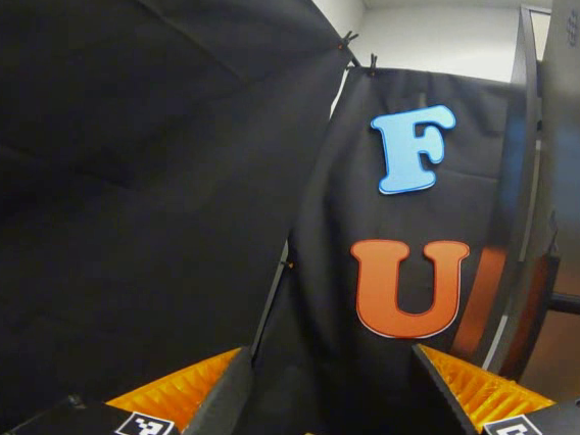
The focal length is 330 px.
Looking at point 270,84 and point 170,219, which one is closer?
point 170,219

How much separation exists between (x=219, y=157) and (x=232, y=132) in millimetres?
79

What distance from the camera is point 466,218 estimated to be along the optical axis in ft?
2.630

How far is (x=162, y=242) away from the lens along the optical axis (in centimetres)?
63.2

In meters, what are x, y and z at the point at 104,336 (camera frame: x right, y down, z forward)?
(-0.375, 0.261, 0.529)

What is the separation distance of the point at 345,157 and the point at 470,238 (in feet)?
1.544

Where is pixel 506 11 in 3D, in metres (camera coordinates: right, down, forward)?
(1.364, -1.576, 1.387)

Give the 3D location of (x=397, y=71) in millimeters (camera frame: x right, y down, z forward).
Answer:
(391, -632, 1078)

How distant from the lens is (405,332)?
75.5cm

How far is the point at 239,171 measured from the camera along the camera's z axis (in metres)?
0.766

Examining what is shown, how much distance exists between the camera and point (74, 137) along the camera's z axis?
461 millimetres

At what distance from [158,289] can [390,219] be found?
63.6 cm

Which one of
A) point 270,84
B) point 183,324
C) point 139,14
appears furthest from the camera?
point 270,84

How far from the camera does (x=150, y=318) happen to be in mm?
617

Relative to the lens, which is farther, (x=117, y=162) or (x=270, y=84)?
(x=270, y=84)

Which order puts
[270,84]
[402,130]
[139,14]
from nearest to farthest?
[139,14] < [270,84] < [402,130]

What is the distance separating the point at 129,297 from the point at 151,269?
8.2cm

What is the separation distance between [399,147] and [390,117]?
0.139 m

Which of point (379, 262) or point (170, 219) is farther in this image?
point (379, 262)

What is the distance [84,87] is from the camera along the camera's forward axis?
1.469 ft

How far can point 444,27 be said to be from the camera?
1.574 metres

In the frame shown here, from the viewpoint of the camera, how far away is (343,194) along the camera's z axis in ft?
3.110

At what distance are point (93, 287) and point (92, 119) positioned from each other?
0.335 m
